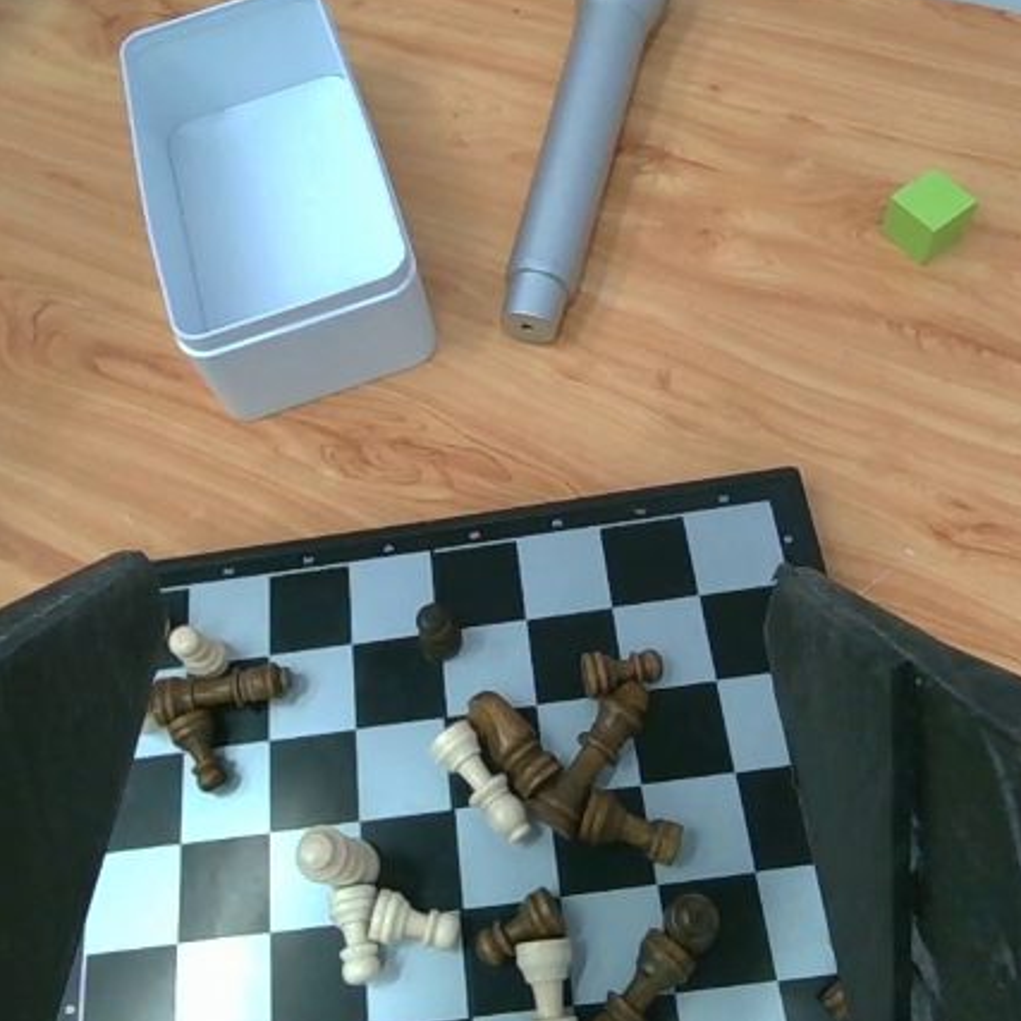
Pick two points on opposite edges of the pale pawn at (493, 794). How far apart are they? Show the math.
True size ≈ 4.3 cm
Edges: (445, 732), (527, 837)
Size in the image = sqrt((527 - 445)^2 + (837 - 732)^2) = 133 px
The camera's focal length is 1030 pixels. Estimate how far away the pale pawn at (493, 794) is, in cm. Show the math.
Depth = focal length * true size / size in the image = 1030 * 4.3 / 133 = 33.3 cm
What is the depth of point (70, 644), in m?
0.12
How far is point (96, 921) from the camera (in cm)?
34.4
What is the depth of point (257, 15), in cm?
48.8
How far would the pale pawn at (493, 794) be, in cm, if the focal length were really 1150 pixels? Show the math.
Depth = focal length * true size / size in the image = 1150 * 4.3 / 133 = 37.2 cm
